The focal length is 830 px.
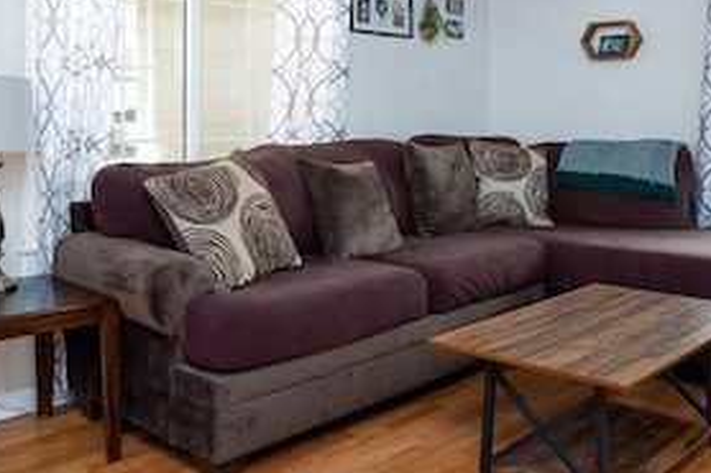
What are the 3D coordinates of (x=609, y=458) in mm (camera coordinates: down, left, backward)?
(617, -718, -2504)

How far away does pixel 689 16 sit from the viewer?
4.38m

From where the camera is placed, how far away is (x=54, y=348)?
3088 mm

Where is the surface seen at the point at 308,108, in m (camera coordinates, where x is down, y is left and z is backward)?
(-0.62, 0.23, -3.93)

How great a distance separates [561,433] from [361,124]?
2.14m

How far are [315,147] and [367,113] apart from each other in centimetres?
79

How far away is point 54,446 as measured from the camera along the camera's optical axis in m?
2.85

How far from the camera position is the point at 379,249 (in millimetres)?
3426

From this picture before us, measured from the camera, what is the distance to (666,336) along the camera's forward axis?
2544mm

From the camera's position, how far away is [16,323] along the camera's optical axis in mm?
2434

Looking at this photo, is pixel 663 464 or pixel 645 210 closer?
pixel 663 464

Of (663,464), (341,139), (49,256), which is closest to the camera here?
(663,464)

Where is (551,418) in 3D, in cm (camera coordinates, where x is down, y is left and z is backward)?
(63, -69, -310)

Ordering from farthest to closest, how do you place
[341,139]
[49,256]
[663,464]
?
1. [341,139]
2. [49,256]
3. [663,464]

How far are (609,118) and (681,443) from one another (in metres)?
2.45

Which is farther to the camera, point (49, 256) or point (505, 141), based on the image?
point (505, 141)

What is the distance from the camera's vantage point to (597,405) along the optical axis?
2287mm

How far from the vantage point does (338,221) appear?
336 cm

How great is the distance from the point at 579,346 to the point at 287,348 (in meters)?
0.86

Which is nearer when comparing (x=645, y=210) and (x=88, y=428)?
(x=88, y=428)

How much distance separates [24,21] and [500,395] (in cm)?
232

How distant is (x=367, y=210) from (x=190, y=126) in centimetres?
89

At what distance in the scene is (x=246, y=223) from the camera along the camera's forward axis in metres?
2.91
